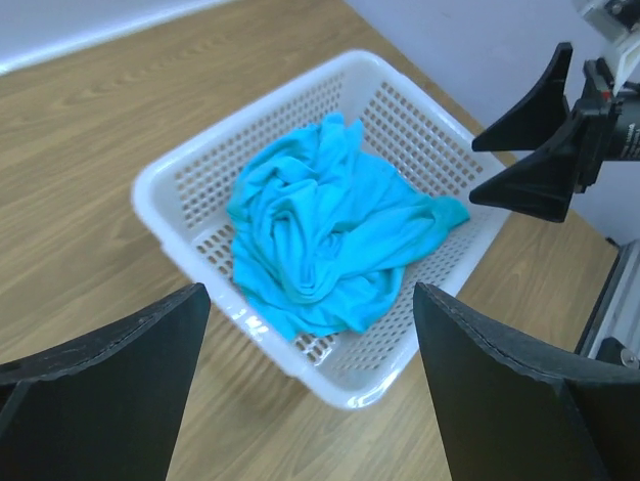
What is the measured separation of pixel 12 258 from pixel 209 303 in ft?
1.018

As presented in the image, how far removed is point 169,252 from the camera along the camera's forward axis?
1.004 ft

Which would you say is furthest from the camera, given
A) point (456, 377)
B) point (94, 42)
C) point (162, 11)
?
point (162, 11)

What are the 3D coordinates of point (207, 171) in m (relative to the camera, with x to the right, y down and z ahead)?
(-0.106, -0.065, 0.379)

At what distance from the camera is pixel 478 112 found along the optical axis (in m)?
0.683

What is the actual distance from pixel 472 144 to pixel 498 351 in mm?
398

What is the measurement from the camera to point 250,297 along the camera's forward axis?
15.78 inches

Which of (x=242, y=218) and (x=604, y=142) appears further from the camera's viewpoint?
(x=242, y=218)

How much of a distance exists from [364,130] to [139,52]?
0.304m

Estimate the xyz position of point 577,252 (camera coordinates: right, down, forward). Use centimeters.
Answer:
(39.3, 1.8, 60.0)

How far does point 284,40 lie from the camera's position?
608 mm

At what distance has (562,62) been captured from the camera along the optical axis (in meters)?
0.359

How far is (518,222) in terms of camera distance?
58.9 cm

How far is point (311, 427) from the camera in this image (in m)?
0.377

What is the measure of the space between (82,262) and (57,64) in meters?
0.254

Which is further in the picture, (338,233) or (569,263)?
(569,263)

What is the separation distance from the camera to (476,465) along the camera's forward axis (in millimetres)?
91

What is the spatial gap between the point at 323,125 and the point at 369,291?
0.646ft

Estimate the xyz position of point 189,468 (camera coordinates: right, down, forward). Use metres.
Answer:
(-0.110, 0.192, 0.333)

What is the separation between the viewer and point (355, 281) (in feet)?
1.414

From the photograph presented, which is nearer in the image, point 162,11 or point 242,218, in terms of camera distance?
point 242,218

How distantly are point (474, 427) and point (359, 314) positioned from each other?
0.322 meters

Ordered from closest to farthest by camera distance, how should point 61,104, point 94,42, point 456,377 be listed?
1. point 456,377
2. point 61,104
3. point 94,42
